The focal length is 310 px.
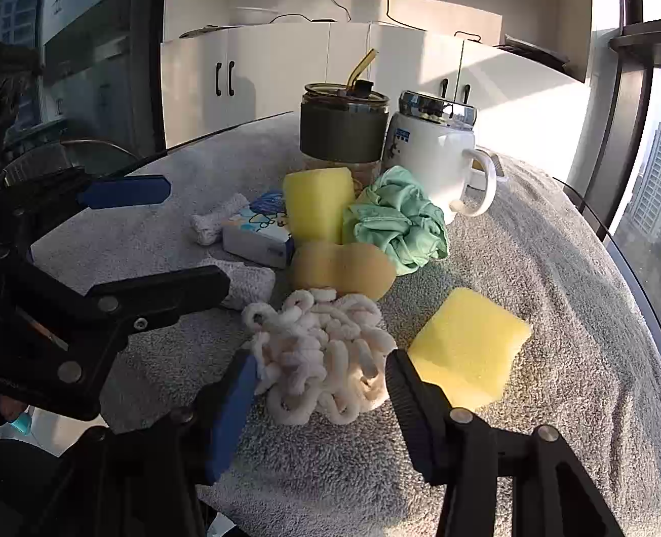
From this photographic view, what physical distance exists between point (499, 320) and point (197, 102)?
1.26 meters

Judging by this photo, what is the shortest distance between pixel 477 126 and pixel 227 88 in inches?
33.25

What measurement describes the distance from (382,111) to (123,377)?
11.59 inches

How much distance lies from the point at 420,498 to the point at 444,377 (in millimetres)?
57

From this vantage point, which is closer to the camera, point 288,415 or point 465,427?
point 465,427

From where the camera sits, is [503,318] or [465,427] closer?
[465,427]

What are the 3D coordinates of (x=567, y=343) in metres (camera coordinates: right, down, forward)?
(0.177, 0.054, 0.176)

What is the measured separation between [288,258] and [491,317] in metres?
0.13

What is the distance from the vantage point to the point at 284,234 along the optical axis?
0.667ft

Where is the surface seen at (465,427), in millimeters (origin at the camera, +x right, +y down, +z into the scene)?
(36, 41, 68)

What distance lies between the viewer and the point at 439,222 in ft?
0.66

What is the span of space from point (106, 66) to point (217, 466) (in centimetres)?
182.7

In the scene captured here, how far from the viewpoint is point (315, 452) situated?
0.12 meters

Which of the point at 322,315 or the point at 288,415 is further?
the point at 322,315

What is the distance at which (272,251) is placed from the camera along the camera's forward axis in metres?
0.21

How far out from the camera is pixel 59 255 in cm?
20.2

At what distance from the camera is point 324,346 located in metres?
0.12

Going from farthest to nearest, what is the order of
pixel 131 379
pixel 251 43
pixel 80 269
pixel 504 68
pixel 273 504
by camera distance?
pixel 251 43, pixel 504 68, pixel 80 269, pixel 131 379, pixel 273 504

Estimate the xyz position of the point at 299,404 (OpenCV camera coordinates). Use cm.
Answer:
(-1.2, 5.1, 11.0)

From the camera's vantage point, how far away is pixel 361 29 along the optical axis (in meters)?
0.69

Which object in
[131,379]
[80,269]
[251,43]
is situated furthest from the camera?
[251,43]

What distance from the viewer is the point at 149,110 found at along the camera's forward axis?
42.60 inches

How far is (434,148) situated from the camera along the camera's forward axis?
24.3cm
